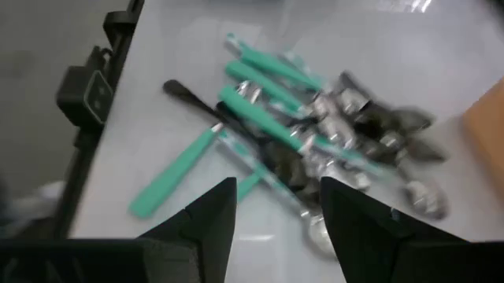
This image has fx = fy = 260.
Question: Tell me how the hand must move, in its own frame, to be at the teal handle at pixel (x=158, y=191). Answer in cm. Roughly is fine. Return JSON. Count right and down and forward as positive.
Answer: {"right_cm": -10, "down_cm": 7, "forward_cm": 11}

